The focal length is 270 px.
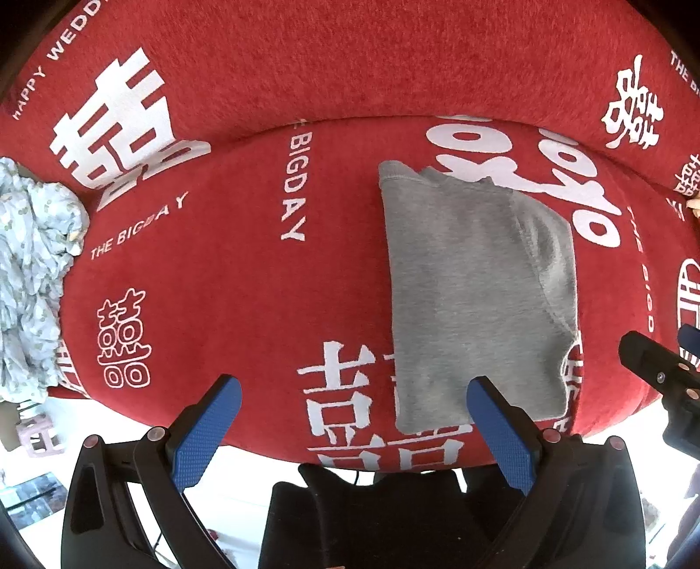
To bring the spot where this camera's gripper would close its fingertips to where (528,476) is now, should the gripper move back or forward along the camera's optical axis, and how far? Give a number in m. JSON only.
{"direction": "back", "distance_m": 0.077}

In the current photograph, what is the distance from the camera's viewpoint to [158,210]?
0.360m

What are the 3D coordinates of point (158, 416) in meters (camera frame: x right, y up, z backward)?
(-0.328, -0.205, -0.338)

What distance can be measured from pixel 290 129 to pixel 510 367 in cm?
43.9

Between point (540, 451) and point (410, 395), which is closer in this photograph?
point (540, 451)

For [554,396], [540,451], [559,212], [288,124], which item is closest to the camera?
[540,451]

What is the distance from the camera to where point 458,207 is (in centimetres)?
25.9

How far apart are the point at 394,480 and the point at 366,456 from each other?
0.060 metres

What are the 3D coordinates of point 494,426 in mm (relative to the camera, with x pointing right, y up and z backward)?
(53, -48, -82)

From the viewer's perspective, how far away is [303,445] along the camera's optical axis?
30.9 centimetres

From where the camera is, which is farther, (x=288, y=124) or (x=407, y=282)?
(x=288, y=124)

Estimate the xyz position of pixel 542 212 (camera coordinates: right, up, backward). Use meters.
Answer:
(0.223, 0.097, -0.248)

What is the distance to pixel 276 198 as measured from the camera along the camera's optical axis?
33.9 centimetres

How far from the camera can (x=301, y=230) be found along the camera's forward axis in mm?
323

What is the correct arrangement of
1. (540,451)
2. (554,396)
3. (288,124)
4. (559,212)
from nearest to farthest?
(540,451)
(554,396)
(559,212)
(288,124)

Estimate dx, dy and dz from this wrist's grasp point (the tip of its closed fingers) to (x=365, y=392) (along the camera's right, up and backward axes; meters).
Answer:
(0.015, -0.074, -0.159)

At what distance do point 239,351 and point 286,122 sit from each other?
33.9 centimetres

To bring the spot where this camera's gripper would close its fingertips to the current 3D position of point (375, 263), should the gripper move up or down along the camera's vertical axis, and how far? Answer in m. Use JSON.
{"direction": "up", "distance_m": 0.072}

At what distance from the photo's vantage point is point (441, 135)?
32.5 centimetres

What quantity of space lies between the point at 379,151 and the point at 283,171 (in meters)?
0.138

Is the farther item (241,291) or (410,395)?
(241,291)

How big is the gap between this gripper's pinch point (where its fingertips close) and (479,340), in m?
0.159

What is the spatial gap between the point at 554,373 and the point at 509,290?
10.8 centimetres

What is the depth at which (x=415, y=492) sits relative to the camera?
0.909 feet

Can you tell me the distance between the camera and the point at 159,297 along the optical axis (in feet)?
1.122

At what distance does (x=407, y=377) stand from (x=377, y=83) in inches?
13.47

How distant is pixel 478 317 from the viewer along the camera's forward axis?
23.5 centimetres
